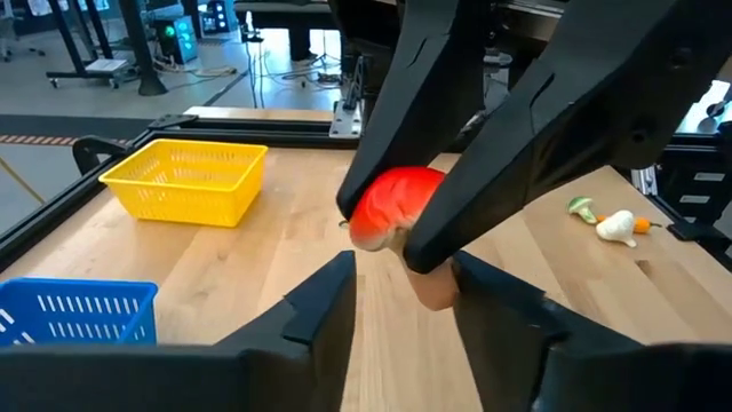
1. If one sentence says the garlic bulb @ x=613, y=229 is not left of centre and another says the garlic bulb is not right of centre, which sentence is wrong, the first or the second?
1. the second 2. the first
1. the second
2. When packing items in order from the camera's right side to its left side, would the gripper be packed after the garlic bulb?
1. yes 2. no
1. yes
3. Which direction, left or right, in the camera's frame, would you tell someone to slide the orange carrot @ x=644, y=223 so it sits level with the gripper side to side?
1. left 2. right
1. left
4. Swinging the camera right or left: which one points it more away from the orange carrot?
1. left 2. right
1. left
